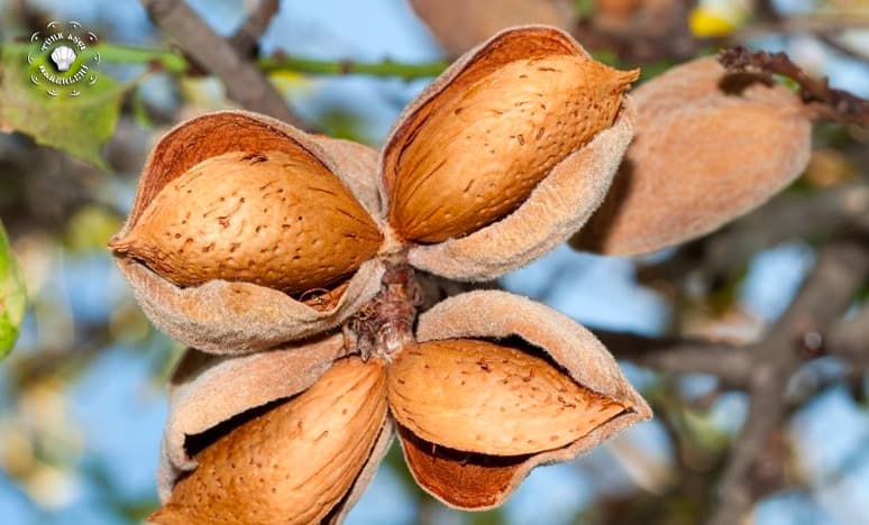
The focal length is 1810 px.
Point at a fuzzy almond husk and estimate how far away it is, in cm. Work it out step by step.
Pixel: (230, 300)
Endpoints: (232, 351), (262, 116)
Size in the image = √((262 - 232)² + (351 - 116)²) = 237 px
Physical size ≈ 3.0 cm
Depth = focal length · physical size / size in the image = 1810 · 3.0 / 237 = 22.9 cm
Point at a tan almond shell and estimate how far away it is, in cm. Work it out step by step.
Pixel: (255, 226)
Endpoints: (109, 246), (376, 226)
Size in the image = √((376 - 109)² + (246 - 226)²) = 268 px
Physical size ≈ 3.4 cm
Depth = focal length · physical size / size in the image = 1810 · 3.4 / 268 = 23.0 cm
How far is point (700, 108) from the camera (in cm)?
28.0
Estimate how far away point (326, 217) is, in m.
0.231
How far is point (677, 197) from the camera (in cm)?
28.0
